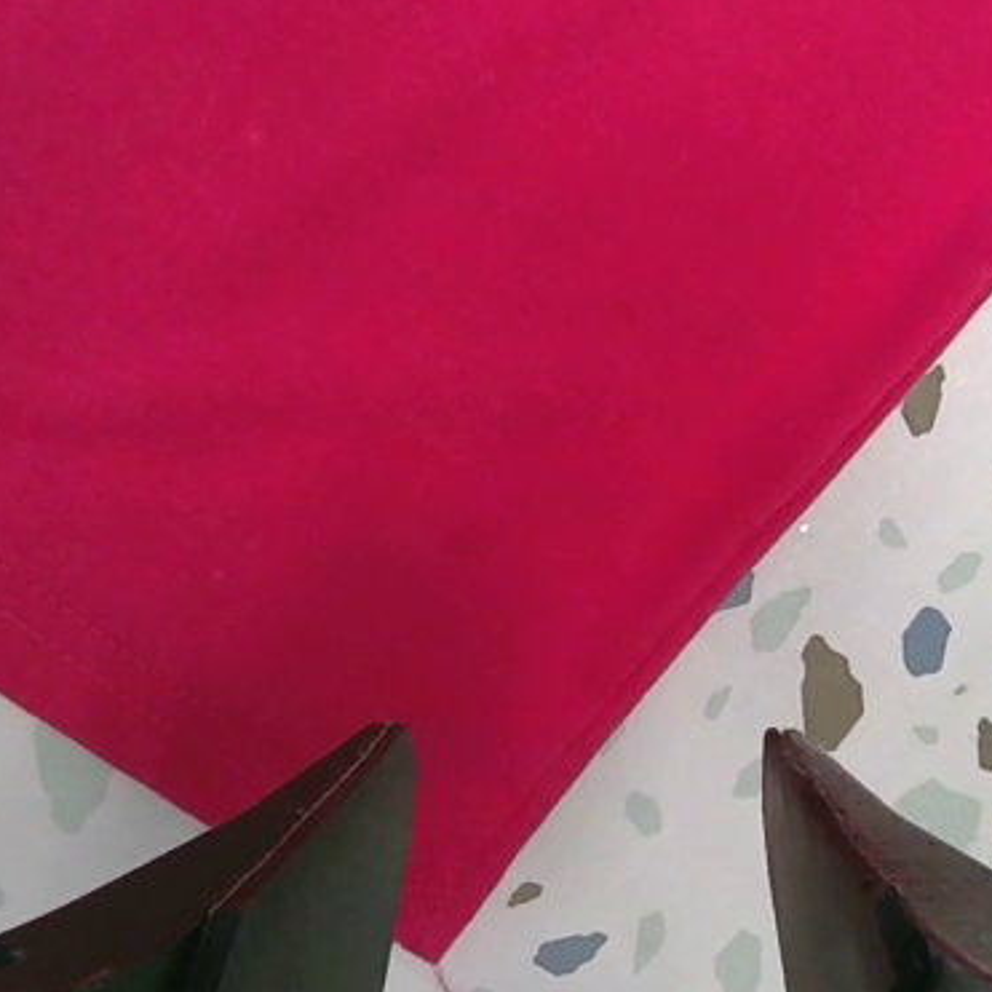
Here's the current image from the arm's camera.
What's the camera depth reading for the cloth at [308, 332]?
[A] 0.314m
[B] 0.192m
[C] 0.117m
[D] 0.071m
B
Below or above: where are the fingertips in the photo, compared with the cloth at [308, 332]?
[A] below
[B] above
A
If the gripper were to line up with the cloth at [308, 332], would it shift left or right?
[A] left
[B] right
A
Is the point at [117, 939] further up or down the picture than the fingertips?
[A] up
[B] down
B
